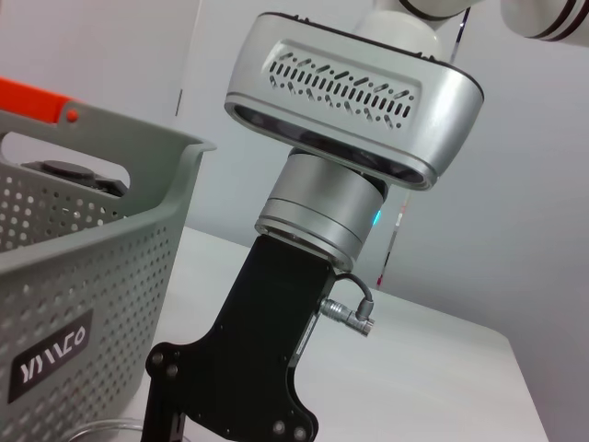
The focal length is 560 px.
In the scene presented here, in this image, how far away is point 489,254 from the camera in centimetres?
85.1

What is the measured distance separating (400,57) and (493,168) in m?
0.67

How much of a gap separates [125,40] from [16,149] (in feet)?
0.79

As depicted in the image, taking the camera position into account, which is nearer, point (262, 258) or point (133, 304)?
point (262, 258)

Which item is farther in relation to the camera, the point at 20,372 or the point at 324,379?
the point at 324,379

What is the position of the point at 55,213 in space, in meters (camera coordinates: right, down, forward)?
(-0.182, -0.009, 0.443)

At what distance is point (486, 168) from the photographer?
83.5 cm

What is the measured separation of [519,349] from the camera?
0.85 metres

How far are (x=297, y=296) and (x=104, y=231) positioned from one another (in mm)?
92

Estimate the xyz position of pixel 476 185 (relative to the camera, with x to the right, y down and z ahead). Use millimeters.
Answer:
(280, -59, 842)

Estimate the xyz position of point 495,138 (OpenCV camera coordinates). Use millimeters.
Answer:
(303, -127, 826)

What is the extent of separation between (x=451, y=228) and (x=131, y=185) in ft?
1.87

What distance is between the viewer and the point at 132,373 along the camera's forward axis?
37.1cm

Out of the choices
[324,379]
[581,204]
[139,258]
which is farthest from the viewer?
[581,204]

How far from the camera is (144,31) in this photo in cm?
88.4

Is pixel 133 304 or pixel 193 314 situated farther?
pixel 193 314

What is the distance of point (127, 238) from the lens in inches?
11.35

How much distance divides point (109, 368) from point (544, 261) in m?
0.70

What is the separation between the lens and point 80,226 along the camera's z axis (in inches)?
17.35

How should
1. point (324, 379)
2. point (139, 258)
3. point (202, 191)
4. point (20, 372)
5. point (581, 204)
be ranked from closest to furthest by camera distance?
1. point (20, 372)
2. point (139, 258)
3. point (324, 379)
4. point (581, 204)
5. point (202, 191)

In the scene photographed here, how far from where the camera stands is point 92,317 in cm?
27.6

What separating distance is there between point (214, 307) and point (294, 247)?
1.245 ft

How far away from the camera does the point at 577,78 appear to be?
78.8 centimetres
